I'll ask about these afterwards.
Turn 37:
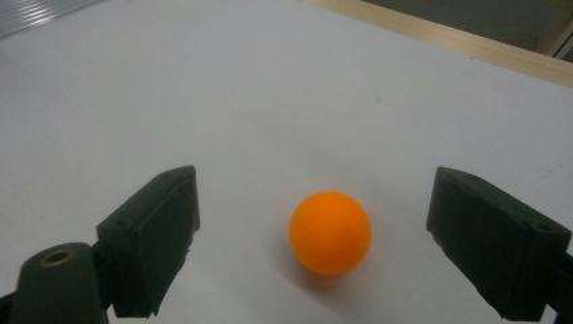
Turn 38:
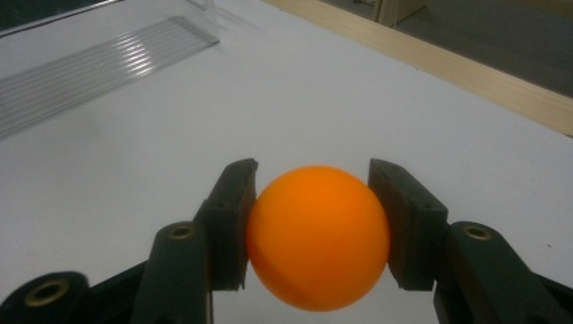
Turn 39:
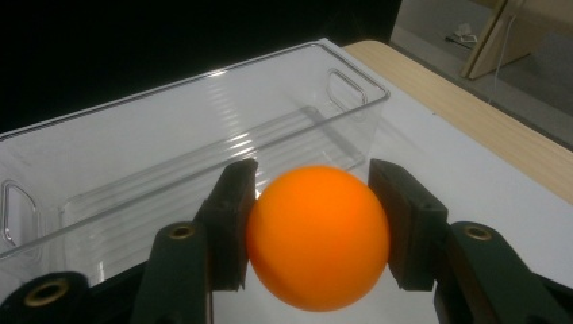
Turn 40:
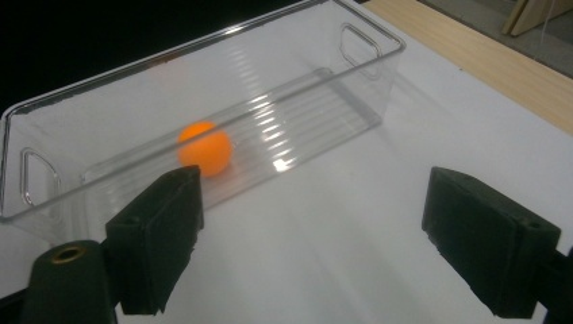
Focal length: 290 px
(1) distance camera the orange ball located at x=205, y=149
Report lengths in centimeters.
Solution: 17.7cm or so.
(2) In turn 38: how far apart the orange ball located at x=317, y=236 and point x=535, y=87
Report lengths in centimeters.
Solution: About 37.9cm.
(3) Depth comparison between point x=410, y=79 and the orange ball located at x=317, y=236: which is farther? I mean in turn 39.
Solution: Point x=410, y=79 sits farther back.
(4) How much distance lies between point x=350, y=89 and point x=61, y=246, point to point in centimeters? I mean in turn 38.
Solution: Approximately 25.8cm.
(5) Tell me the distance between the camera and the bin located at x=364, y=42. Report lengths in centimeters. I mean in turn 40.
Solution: It's about 23.8cm away.
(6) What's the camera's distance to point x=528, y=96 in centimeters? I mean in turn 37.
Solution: Somewhere near 25.3cm.
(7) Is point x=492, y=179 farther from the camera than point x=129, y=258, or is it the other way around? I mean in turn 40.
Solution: The more distant is point x=492, y=179.
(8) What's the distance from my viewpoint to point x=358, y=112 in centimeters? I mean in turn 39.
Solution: Point x=358, y=112 sits about 20.5cm away.
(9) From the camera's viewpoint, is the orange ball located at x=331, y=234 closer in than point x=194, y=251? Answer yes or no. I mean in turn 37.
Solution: Yes
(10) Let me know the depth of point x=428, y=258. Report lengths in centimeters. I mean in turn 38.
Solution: Somewhere near 7.3cm.
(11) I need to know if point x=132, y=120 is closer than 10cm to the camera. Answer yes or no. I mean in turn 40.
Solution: No
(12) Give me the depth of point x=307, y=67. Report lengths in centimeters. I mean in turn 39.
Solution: Maybe 27.8cm.
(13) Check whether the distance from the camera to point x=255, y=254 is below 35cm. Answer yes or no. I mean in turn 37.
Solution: Yes
